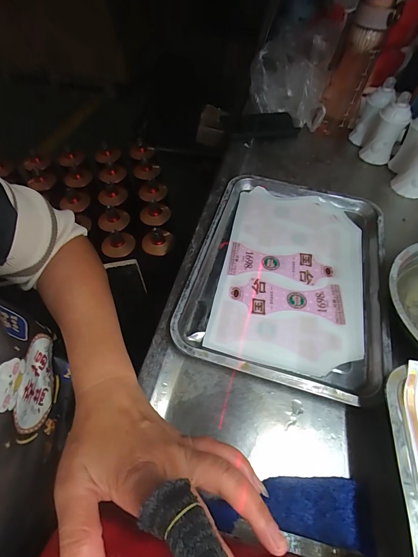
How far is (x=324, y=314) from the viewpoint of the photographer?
0.389 metres

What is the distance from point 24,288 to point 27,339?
0.360 feet

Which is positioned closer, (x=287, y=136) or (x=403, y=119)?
(x=403, y=119)

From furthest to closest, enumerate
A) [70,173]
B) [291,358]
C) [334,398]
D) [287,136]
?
1. [70,173]
2. [287,136]
3. [291,358]
4. [334,398]

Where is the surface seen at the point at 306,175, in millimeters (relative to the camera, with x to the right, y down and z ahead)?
(196, -206, 594)

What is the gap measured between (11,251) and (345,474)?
39.0 cm

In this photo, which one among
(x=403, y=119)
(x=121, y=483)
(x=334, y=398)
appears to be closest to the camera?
(x=121, y=483)

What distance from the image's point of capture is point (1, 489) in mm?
226

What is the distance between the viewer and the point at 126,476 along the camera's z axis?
18.0 cm

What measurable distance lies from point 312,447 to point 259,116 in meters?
0.668

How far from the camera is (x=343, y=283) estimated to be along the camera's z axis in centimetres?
41.9

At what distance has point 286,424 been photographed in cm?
31.8

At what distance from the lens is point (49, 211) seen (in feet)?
1.033

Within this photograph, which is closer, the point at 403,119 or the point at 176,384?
the point at 176,384

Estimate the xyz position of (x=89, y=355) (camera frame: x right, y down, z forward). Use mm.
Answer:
(-103, 67, 255)

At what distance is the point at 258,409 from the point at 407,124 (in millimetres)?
571

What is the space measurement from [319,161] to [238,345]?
45.0cm

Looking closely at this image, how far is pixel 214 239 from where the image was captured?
1.462ft

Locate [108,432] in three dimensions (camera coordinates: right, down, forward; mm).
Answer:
(-70, 107, 206)

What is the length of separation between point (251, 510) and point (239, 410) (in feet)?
0.469

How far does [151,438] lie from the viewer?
0.206m

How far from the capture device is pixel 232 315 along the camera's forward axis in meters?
0.383

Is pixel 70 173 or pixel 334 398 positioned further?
pixel 70 173
